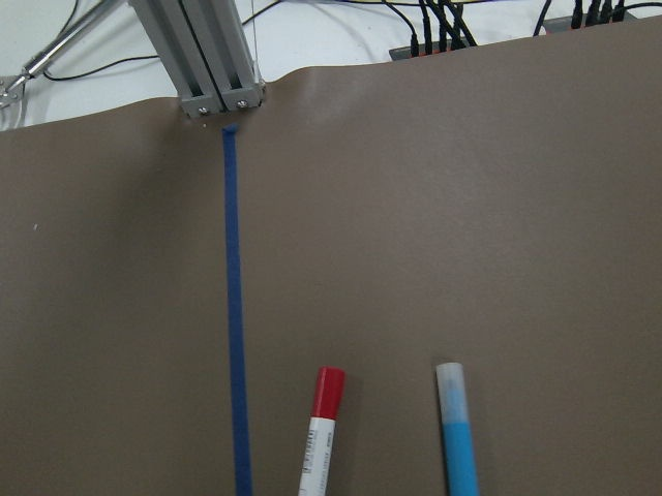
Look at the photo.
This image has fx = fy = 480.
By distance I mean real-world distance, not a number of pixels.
How far is point column 326, row 402 located from point column 276, row 100? Roughly is fine.
Answer: 254 mm
depth from camera for point column 276, row 100
Roughly is fine.
Answer: 410 mm
Depth to point column 546, row 100, please. Roughly is fine.
Answer: 387 mm
Let me know the depth of point column 326, row 402. Roughly is fine.
Answer: 294 mm
Work out how far point column 458, row 279 is from the camera's viewpoint. Roughly is fine.
Answer: 331 mm
What is the Euclidean distance between point column 619, row 58 and point column 280, row 124? Roughly is fine.
Answer: 288 mm
How far apart are point column 296, row 206 and point column 458, row 279 in real space, point to point? Roughly is fine.
Answer: 133 mm
Find the depth of point column 296, row 206. Roughly is fine.
Answer: 369 mm
